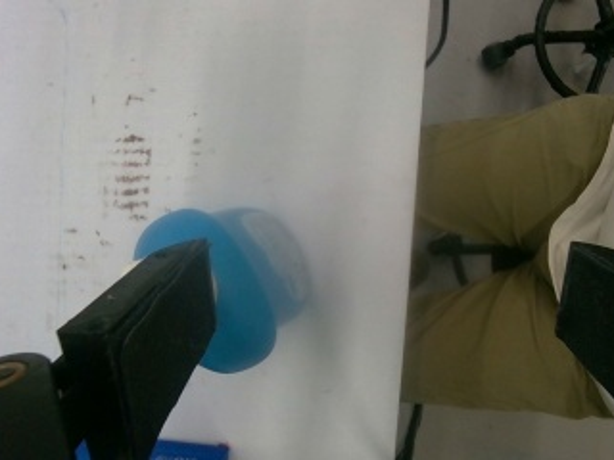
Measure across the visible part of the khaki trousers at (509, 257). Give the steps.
Physical size ≈ 33.2 cm
Edges: (505, 409), (514, 116)
Size in pixels = √((514 − 505)² + (409 − 116)²) = 293 px
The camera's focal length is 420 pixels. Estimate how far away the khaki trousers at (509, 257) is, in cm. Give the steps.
Distance = focal length × physical size ÷ size in pixels = 420 × 33.2 ÷ 293 = 47.6 cm
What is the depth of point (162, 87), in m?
0.349
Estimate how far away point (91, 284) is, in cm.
35.5
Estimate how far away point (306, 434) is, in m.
0.355
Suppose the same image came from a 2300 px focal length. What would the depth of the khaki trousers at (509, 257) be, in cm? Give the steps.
Distance = focal length × physical size ÷ size in pixels = 2300 × 33.2 ÷ 293 = 260.6 cm
